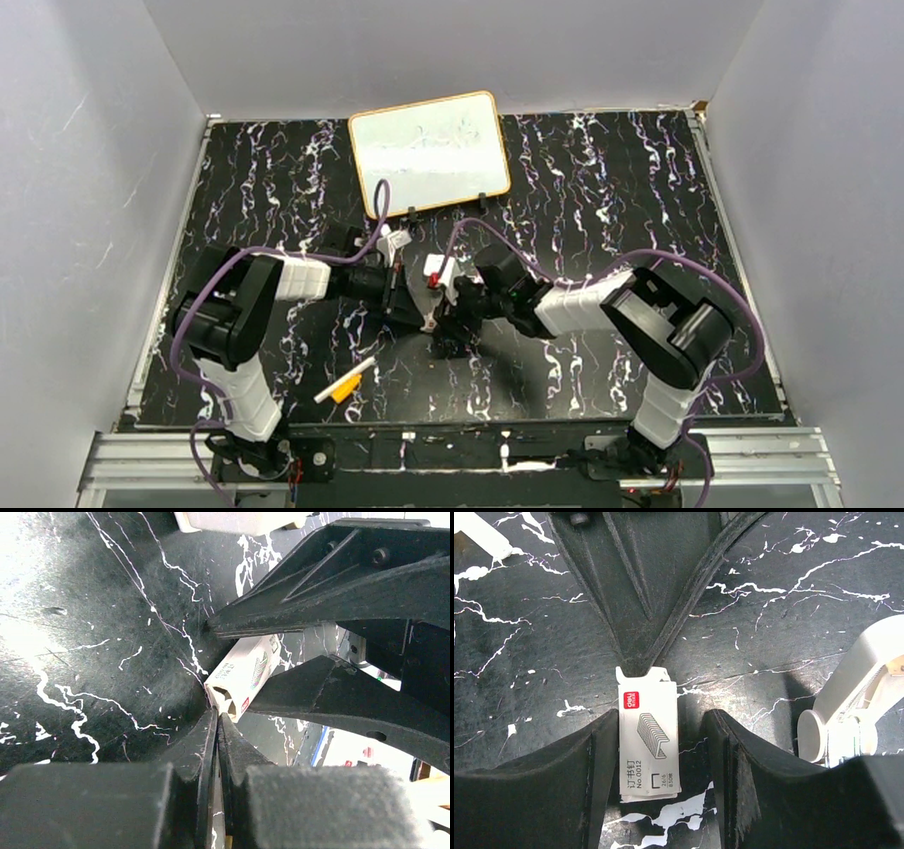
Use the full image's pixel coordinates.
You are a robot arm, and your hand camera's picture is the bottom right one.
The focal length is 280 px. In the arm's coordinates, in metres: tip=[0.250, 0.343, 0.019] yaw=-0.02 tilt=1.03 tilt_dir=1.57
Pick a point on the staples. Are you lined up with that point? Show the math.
Staples: at (648, 740)
Where the gripper would land, going straight down: (664, 713)
Offset right in the picture ≈ -0.007 m
Offset up in the picture ≈ -0.013 m
Picture right, in the arm's axes = (cos(yaw), sin(yaw)) = (cos(-0.02), sin(-0.02)) = (1.000, -0.020)
Picture up, in the arm's axes = (-sin(yaw), cos(yaw)) = (0.020, 1.000)
Move = offset right × picture right + offset up × picture up = -0.007 × (1.000, -0.020) + (-0.013) × (0.020, 1.000) = (-0.007, -0.013) m
Goal = tip + move = (0.250, 0.343) + (-0.007, -0.013) = (0.243, 0.330) m
Distance to move = √((-0.007)² + (-0.013)²) = 0.015 m
Lined up (within 0.02 m)? 0.015 < 0.02, so yes
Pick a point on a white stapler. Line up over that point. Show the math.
White stapler: at (851, 716)
Where the gripper would land, going straight down: (664, 713)
Offset right in the picture ≈ 0.091 m
Offset up in the picture ≈ -0.002 m
Picture right, in the arm's axes = (cos(yaw), sin(yaw)) = (cos(-0.02), sin(-0.02)) = (1.000, -0.020)
Picture up, in the arm's axes = (-sin(yaw), cos(yaw)) = (0.020, 1.000)
Move = offset right × picture right + offset up × picture up = 0.091 × (1.000, -0.020) + (-0.002) × (0.020, 1.000) = (0.091, -0.004) m
Goal = tip + move = (0.250, 0.343) + (0.091, -0.004) = (0.341, 0.339) m
Distance to move = √(0.091² + (-0.004)²) = 0.091 m
Lined up before the move (within 0.02 m)? 0.091 ≥ 0.02, so no
